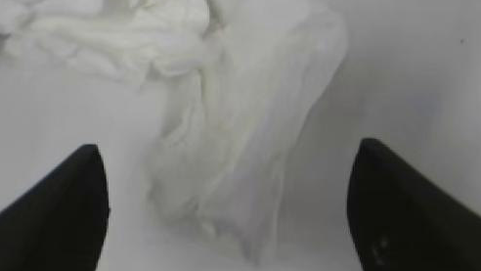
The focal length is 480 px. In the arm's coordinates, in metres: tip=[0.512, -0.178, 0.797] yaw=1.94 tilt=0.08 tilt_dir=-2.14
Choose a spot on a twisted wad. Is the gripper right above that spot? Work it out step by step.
Twisted wad: pixel (224, 120)
Spot straight below the gripper: (232, 148)
Gap right in the picture ≈ -0.003 m
Gap up in the picture ≈ 0.009 m
Picture right, in the arm's axes = (cos(yaw), sin(yaw)) = (cos(1.94), sin(1.94)) = (-0.361, 0.933)
Picture up, in the arm's axes = (-sin(yaw), cos(yaw)) = (-0.933, -0.361)
Move = gap right * picture right + gap up * picture up = -0.003 * (-0.361, 0.933) + 0.009 * (-0.933, -0.361) = (-0.007, -0.006) m
New position = tip + move = (0.512, -0.178) + (-0.007, -0.006) = (0.505, -0.184) m
Length of the move = sqrt((-0.007)^2 + (-0.006)^2) = 0.009 m
Lined up (within 0.02 m)? 0.009 < 0.02, so yes
